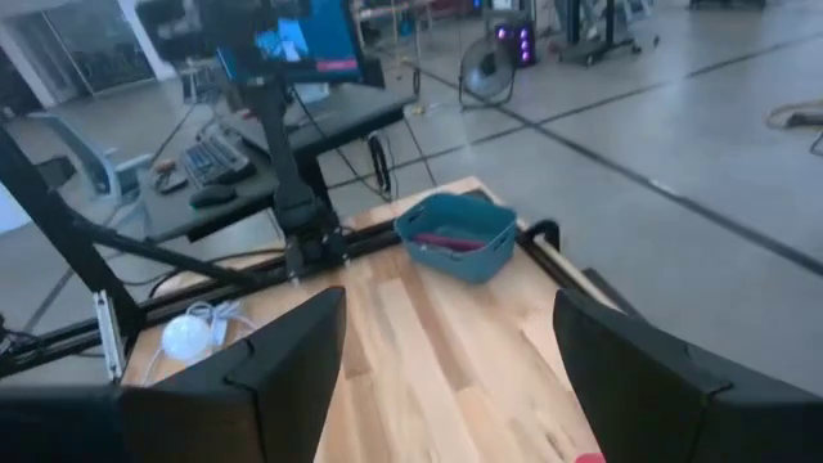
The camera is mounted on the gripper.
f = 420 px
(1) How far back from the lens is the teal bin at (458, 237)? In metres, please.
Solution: Its depth is about 0.816 metres.
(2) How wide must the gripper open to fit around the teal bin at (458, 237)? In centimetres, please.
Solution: Approximately 22.0 centimetres.
